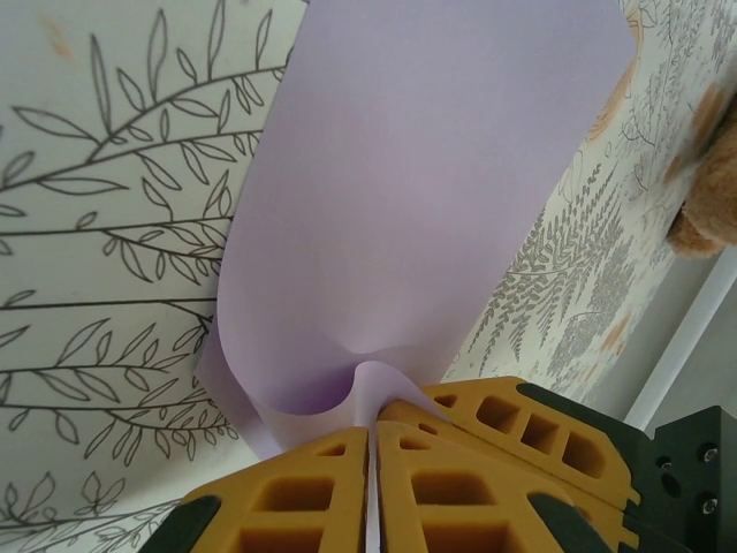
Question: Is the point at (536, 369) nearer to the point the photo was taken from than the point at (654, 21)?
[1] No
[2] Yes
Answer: 1

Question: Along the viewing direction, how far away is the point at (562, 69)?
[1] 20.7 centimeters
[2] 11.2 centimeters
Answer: 2

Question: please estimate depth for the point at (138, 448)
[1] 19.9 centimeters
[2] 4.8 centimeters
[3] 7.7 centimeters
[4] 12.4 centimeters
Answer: 3

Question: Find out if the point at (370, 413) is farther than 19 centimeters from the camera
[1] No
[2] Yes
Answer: 1

